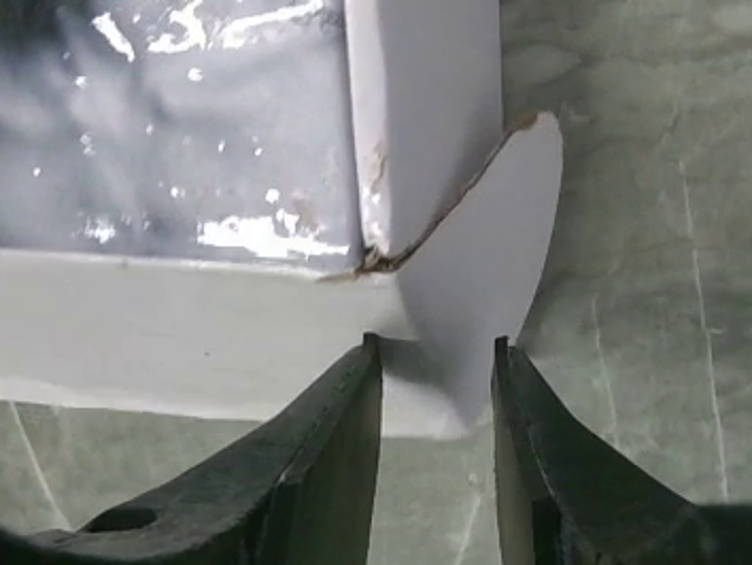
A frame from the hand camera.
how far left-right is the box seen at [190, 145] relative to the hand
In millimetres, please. 36 to the left
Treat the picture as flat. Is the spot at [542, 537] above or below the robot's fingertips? below
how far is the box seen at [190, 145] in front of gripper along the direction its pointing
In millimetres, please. 12
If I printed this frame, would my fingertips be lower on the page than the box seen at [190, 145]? yes
